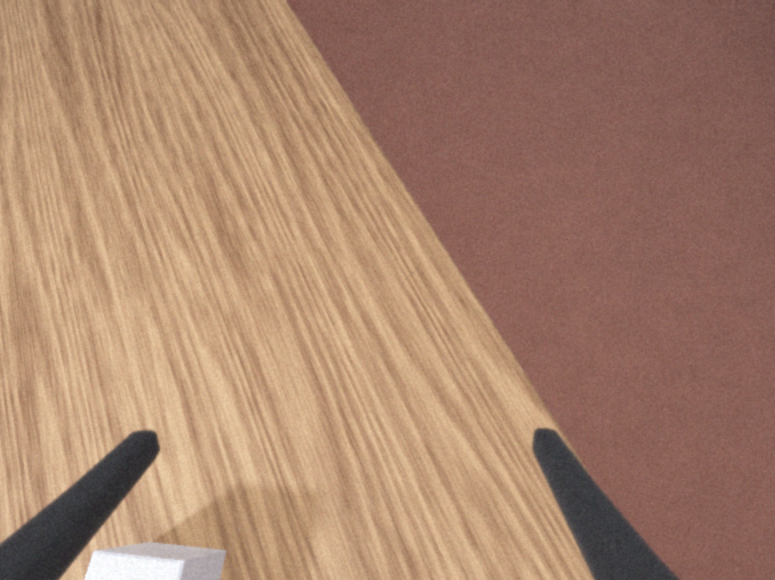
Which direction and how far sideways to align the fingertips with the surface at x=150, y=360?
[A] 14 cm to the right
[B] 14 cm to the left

B

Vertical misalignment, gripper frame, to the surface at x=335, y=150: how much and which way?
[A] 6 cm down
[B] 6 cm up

B

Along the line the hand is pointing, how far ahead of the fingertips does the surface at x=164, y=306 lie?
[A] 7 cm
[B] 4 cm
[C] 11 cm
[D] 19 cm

D

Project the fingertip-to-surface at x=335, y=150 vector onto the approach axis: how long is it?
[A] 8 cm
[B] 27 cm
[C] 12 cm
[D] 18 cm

B

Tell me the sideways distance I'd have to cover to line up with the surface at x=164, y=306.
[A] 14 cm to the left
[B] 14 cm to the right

A

